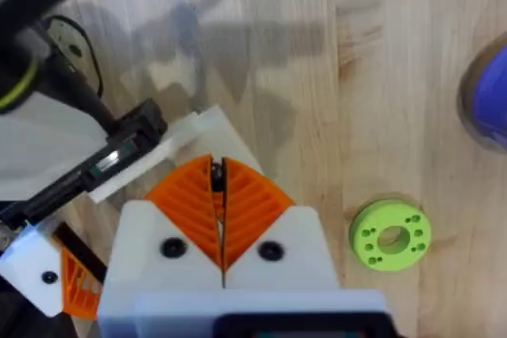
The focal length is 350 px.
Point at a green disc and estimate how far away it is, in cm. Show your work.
Location: (390, 217)
Edges: (349, 235), (430, 235)
Span in the image = 430 - 349 = 81 px
True span: about 9.0 cm
Distance from the camera = focal length * true span / span in the image = 350 * 9.0 / 81 = 38.9 cm
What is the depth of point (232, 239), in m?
0.15
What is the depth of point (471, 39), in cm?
35.6
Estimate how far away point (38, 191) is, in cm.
19.0
